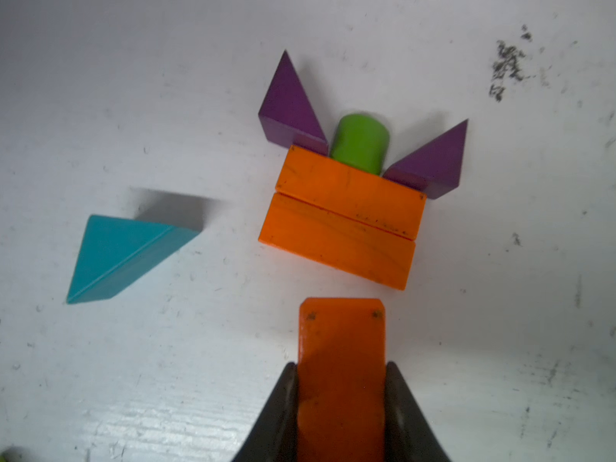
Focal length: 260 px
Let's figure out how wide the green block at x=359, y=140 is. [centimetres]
Around 3.4 centimetres, I'd say.

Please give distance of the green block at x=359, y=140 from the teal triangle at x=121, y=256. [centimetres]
~13.8 centimetres

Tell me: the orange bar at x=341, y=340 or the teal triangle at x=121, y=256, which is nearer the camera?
The nearer one is the orange bar.

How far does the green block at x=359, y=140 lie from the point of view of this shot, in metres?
It's 0.160 metres away.

